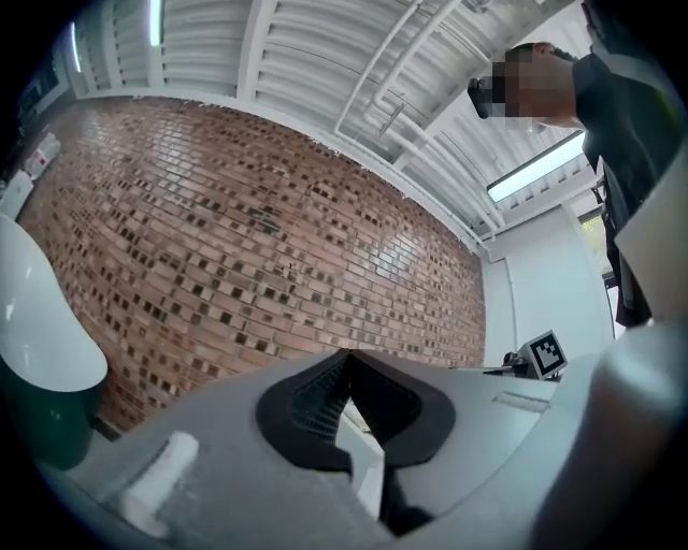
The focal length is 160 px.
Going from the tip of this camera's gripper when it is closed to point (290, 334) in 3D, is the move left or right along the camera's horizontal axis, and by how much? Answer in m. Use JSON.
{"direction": "left", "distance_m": 0.263}

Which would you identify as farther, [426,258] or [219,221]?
[426,258]

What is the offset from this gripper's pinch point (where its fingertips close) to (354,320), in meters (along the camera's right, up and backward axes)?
(0.041, -0.225, -0.760)

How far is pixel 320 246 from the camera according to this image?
0.908m

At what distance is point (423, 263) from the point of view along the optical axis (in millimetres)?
1265

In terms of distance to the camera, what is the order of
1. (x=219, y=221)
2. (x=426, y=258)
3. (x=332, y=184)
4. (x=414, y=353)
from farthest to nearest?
(x=426, y=258), (x=332, y=184), (x=414, y=353), (x=219, y=221)

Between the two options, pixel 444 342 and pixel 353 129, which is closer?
pixel 444 342

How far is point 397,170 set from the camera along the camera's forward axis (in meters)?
1.307

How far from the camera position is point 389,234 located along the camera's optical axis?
1.181 m

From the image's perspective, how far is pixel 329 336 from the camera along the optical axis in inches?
30.98

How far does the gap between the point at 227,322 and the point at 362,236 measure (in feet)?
2.954

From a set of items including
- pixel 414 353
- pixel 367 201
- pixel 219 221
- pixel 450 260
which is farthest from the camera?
pixel 450 260

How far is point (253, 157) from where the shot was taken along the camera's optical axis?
0.870 metres

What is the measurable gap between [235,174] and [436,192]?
207.5 centimetres

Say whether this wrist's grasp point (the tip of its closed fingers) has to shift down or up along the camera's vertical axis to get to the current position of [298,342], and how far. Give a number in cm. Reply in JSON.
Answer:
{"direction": "down", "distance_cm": 28.8}

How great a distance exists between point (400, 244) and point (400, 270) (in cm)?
21.6

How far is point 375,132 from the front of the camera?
1348 mm

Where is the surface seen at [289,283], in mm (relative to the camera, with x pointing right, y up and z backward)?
(-274, -64, -777)

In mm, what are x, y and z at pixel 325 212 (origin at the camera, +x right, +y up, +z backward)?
(-127, 365, -986)

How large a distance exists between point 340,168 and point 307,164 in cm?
26.7

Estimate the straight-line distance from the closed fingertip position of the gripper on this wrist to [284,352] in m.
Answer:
0.712

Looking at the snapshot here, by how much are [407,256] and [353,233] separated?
48.1cm

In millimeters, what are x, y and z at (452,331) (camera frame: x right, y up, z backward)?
(927, -536, -1222)

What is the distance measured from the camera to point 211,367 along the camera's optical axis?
1.687ft

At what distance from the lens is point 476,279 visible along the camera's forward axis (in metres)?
1.681

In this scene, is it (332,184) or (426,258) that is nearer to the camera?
(332,184)

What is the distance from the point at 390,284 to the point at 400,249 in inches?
12.03
